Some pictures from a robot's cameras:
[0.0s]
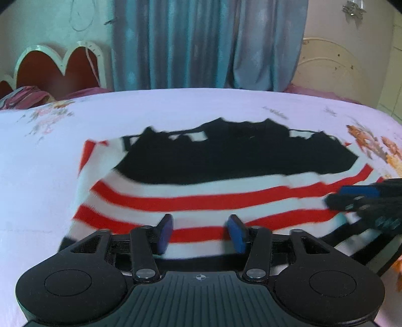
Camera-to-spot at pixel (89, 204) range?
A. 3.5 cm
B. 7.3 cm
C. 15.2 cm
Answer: C. 15.2 cm
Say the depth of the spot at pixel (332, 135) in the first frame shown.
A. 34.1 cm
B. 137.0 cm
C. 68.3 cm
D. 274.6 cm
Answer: A. 34.1 cm
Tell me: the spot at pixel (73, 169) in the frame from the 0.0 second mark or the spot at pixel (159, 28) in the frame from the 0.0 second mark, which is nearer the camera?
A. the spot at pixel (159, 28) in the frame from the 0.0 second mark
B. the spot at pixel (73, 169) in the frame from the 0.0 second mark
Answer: B. the spot at pixel (73, 169) in the frame from the 0.0 second mark
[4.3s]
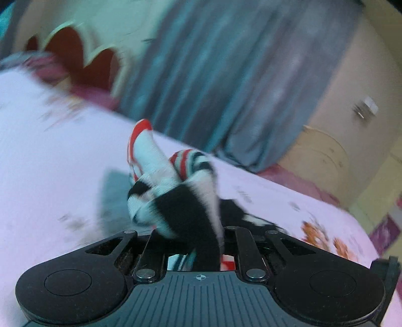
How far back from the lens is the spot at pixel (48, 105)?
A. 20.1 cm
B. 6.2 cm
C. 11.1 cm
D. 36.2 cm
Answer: D. 36.2 cm
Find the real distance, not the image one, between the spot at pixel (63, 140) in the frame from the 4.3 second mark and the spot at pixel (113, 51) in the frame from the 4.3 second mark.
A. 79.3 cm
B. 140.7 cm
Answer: B. 140.7 cm
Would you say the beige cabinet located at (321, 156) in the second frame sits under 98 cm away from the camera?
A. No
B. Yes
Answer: A. No
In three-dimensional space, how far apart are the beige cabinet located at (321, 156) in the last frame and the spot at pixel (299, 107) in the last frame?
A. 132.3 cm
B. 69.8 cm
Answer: B. 69.8 cm
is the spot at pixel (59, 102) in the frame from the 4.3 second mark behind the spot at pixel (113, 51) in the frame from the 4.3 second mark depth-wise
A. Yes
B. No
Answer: B. No
